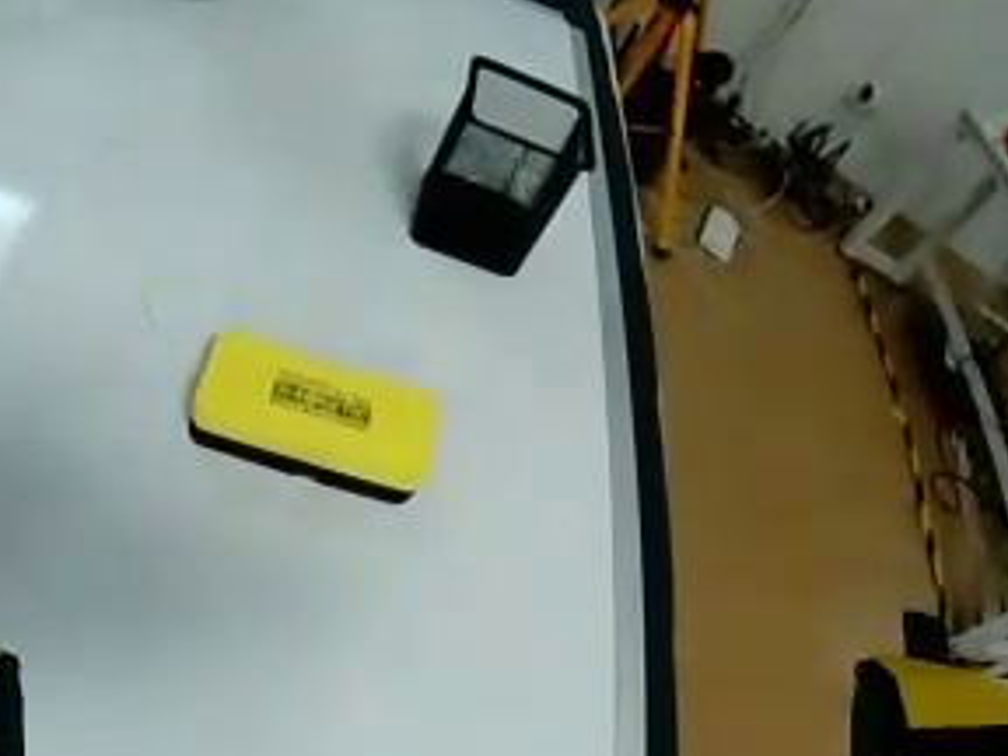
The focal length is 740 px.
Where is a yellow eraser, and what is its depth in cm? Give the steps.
Location: (292, 411)
Edge pixels: (201, 381), (432, 454)
Size in the image = sqrt((432 - 201)^2 + (454 - 381)^2) = 242 px
Actual size: about 11.0 cm
Distance from the camera = focal length * actual size / size in the image = 740 * 11.0 / 242 = 33.6 cm
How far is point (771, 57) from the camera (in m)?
2.40
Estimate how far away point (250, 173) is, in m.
0.43
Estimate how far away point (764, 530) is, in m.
1.49
